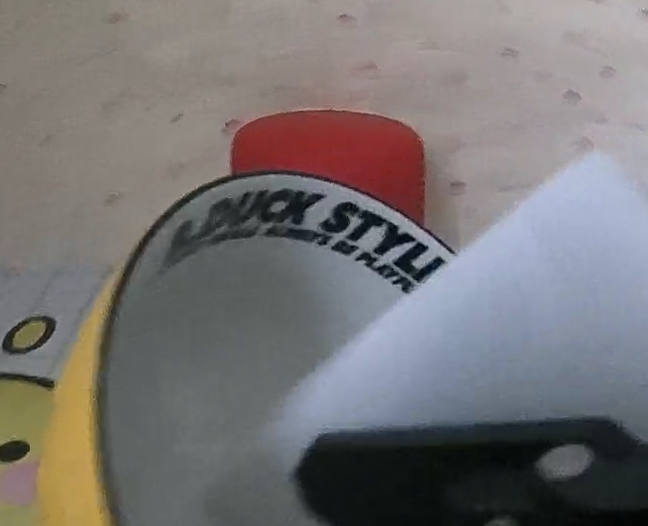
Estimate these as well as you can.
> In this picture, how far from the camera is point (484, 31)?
0.294 m
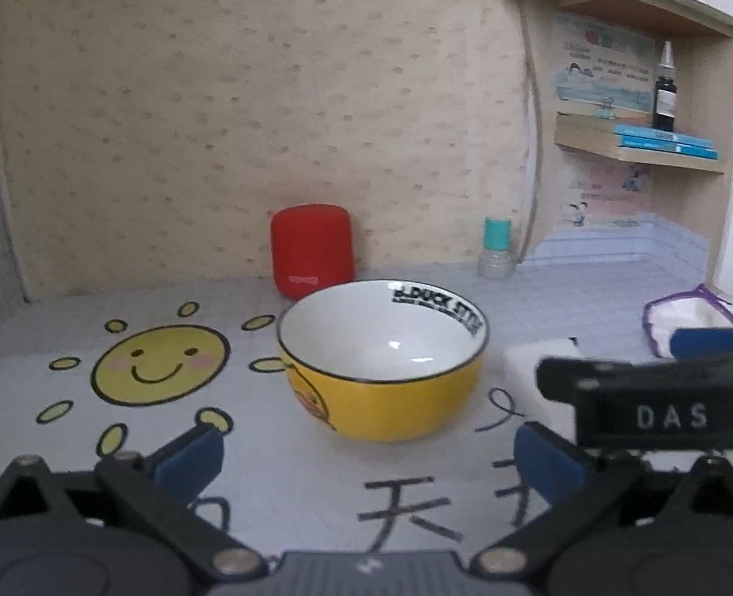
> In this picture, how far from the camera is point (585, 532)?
0.063 m
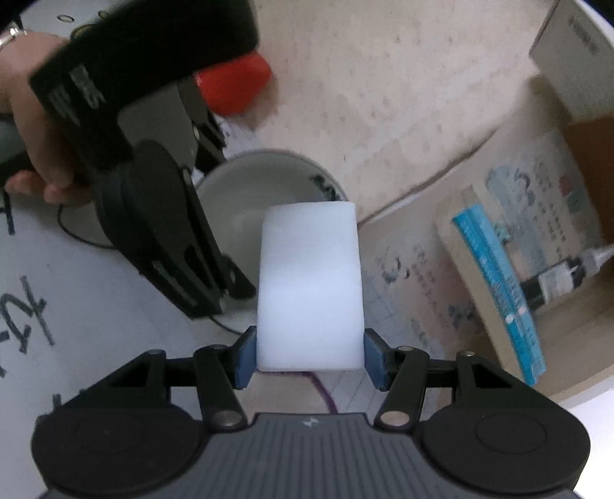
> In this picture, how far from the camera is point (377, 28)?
0.180 m
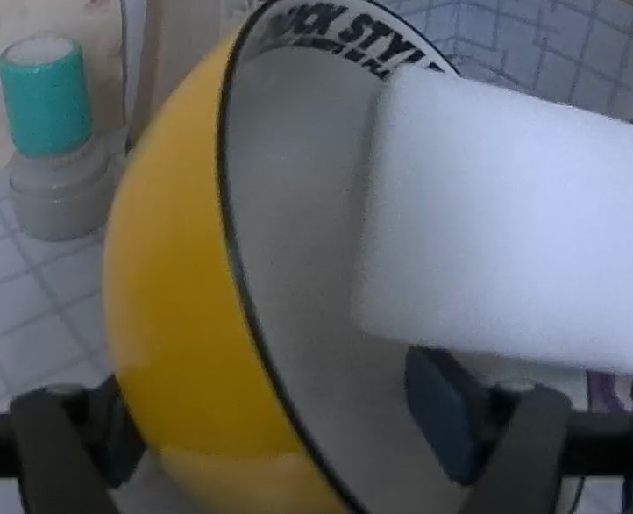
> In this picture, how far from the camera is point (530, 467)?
0.076 m
